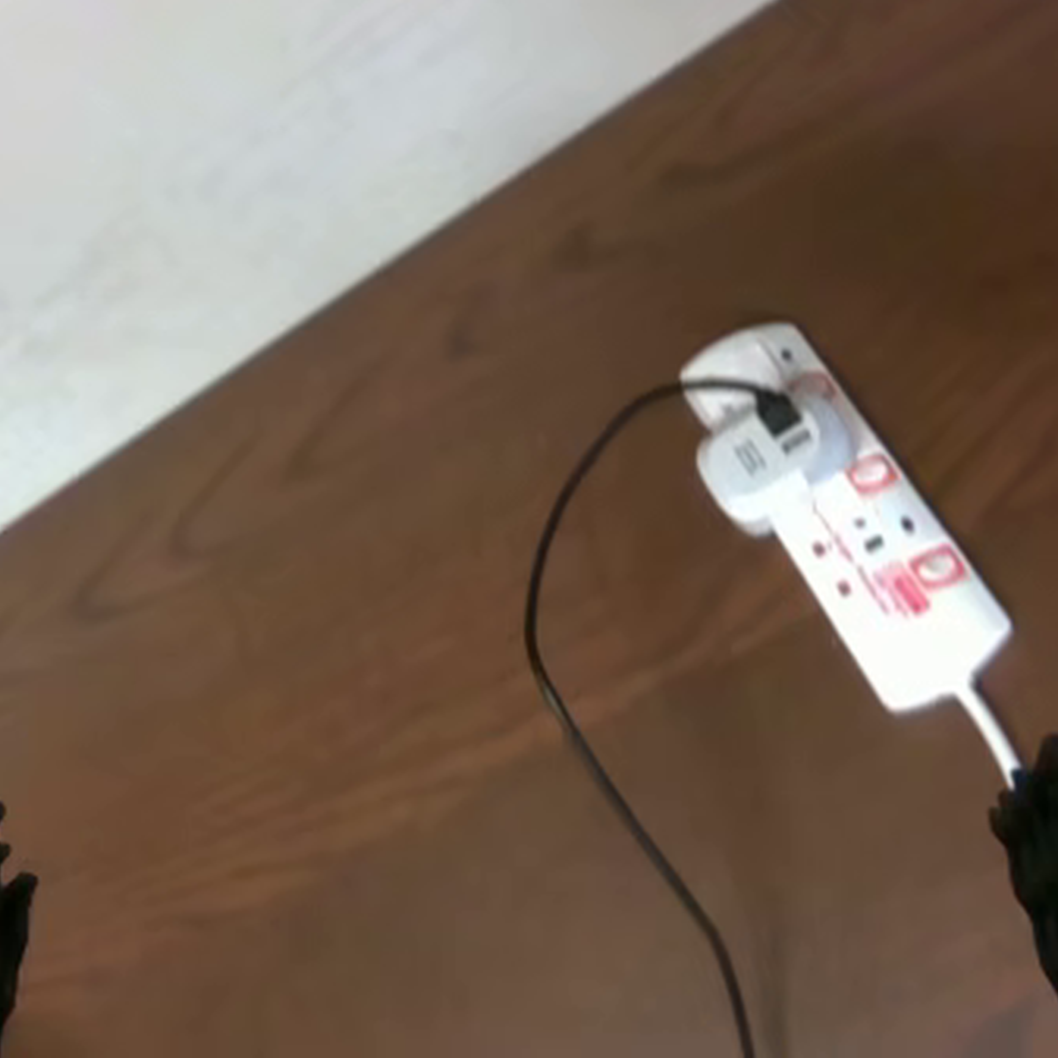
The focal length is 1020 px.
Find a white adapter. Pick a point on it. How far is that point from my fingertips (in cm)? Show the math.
Where the fingertips would meet: pixel (468, 862), depth ≈ 9.5 cm
White adapter: pixel (805, 478), depth ≈ 47.2 cm
Forward = object depth − fingertip depth = 47.2 − 9.5 = 37.7 cm
Right of the fingertips ≈ 15.5 cm
Down from the fingertips ≈ -3.9 cm
Straight-line distance = √(forward² + right² + down²) = √(37.7² + 15.5² + (-3.9)²) = 40.9 cm
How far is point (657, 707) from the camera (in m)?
0.517
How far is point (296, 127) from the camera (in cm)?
59.4
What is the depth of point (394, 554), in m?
0.619
